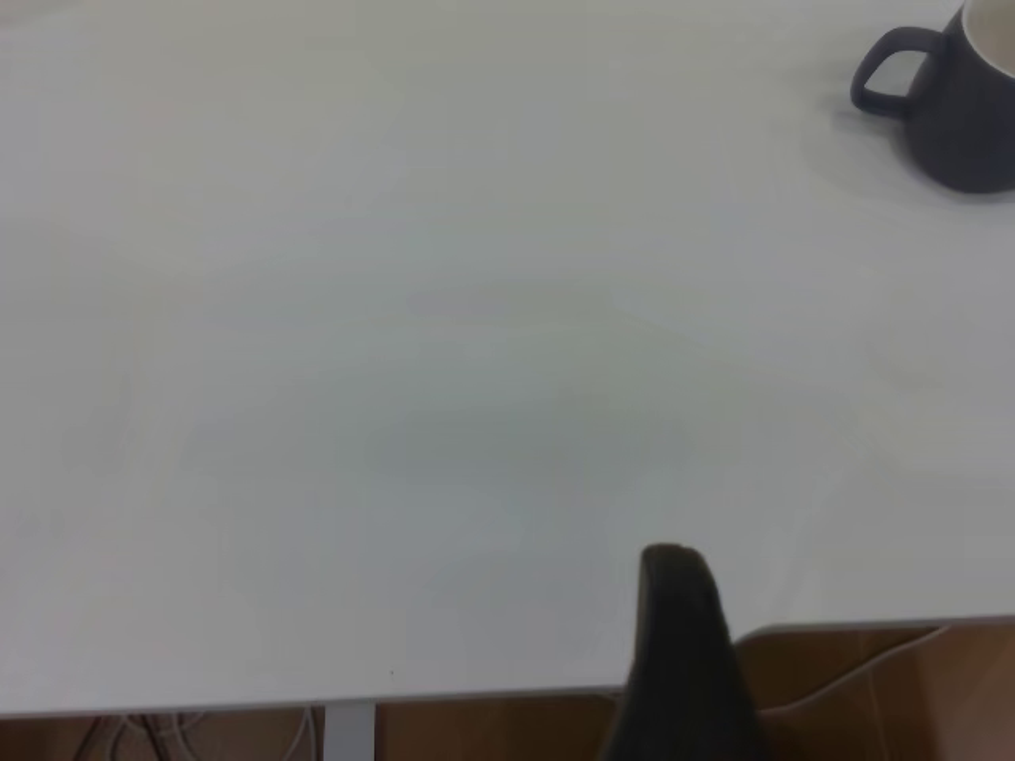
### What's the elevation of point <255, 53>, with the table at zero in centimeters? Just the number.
0.0

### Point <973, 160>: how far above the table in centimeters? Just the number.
3.2

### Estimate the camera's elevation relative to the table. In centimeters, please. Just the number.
45.5

